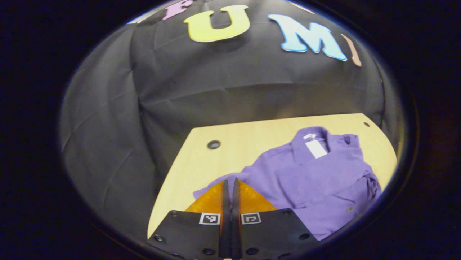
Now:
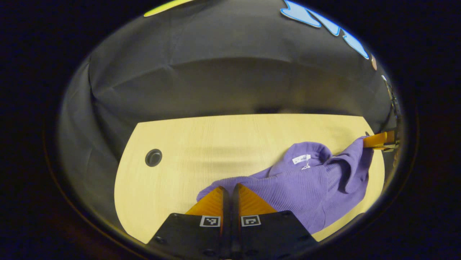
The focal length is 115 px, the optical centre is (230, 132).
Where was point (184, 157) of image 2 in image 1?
[239, 141]
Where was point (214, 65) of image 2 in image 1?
[251, 89]
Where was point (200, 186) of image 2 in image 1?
[254, 153]
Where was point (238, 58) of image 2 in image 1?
[264, 85]
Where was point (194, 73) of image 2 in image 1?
[239, 94]
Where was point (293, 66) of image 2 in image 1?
[294, 86]
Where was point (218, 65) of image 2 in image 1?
[253, 89]
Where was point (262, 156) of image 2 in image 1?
[286, 137]
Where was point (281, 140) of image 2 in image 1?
[295, 130]
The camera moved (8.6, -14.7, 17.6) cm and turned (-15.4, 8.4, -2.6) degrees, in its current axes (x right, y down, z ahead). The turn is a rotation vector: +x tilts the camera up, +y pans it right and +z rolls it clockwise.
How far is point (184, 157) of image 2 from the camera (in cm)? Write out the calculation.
Match in image 1: (239, 141)
Lens distortion: too large to triangulate
Estimated depth ≈ 26.2 cm
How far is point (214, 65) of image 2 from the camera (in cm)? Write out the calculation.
Match in image 1: (251, 89)
Lens distortion: too large to triangulate
Estimated depth ≈ 25.2 cm
